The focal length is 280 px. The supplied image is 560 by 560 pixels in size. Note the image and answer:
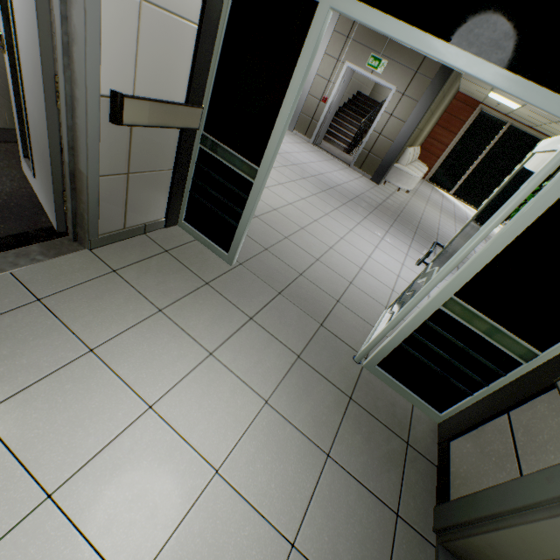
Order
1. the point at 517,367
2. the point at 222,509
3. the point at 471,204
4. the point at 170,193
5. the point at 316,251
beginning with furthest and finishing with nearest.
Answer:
the point at 471,204 → the point at 316,251 → the point at 170,193 → the point at 517,367 → the point at 222,509

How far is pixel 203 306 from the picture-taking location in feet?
7.36

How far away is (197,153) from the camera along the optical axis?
245 cm

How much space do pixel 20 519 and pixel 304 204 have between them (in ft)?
14.8

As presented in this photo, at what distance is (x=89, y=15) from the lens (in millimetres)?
1360

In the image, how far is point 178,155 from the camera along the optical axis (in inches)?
92.3

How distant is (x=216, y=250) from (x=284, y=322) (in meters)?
0.99

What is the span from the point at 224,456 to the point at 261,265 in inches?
71.5

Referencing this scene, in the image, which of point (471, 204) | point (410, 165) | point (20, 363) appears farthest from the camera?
point (471, 204)

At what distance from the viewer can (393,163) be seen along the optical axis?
309 inches

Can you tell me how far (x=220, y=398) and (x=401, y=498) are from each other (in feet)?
4.21

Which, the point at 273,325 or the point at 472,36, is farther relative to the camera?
the point at 273,325

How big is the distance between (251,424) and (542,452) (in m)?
1.55

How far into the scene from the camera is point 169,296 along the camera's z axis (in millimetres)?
2184

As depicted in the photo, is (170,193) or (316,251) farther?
(316,251)

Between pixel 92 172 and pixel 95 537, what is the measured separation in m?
1.95

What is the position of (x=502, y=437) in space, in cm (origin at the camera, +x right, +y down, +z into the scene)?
(136, 96, 171)

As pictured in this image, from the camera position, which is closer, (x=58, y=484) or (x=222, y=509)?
(x=58, y=484)

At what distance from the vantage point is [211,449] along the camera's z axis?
5.02ft

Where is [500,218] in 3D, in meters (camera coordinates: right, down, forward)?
(1.24, -0.35, 1.58)

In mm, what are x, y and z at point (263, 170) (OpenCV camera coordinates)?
(-126, -857, 2186)

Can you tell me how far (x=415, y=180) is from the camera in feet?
27.7

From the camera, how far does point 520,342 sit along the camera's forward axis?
1808mm
